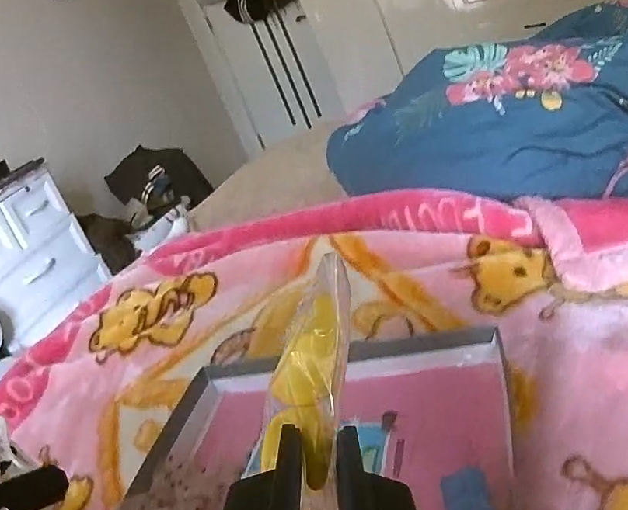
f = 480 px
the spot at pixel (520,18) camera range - 2.18 m
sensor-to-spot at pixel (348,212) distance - 0.69 m
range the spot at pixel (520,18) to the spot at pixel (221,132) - 2.21 m
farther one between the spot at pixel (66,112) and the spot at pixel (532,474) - the spot at pixel (66,112)
